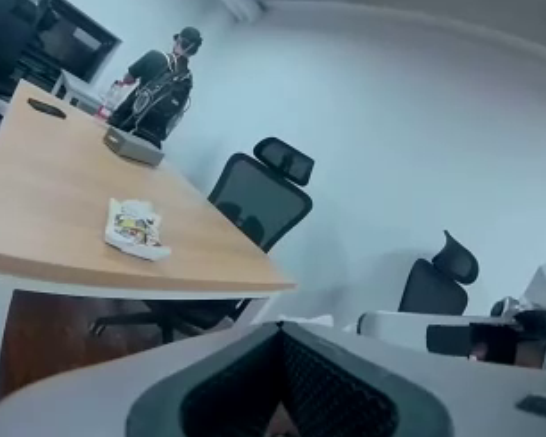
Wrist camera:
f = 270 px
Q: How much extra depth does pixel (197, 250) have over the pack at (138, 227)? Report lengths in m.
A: 0.17
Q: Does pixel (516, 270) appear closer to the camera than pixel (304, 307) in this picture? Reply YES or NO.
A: YES
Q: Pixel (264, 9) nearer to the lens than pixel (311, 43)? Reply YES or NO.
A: NO
